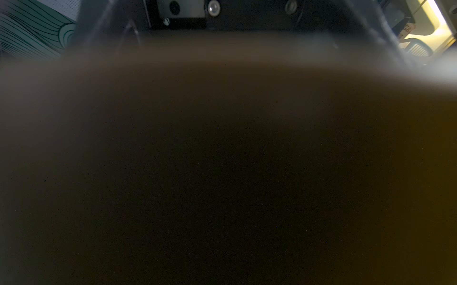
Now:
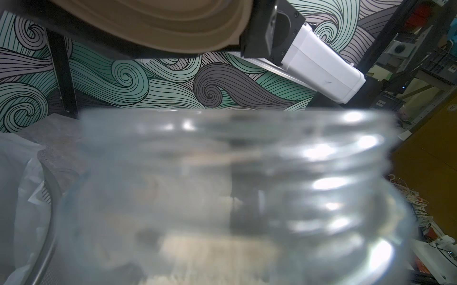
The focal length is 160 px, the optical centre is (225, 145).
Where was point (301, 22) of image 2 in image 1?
moved
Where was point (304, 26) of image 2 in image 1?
moved
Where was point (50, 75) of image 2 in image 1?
out of view
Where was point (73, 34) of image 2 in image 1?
moved
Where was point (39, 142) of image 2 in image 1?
out of view
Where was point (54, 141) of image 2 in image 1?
out of view
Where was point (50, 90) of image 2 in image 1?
out of view
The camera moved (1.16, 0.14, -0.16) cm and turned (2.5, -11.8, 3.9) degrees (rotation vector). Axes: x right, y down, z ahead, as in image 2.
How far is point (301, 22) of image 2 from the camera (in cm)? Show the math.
Match in image 1: it moved, so can't triangulate
Estimated depth ≈ 20.4 cm
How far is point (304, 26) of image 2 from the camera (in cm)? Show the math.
Match in image 1: it moved, so can't triangulate
Estimated depth ≈ 20.9 cm
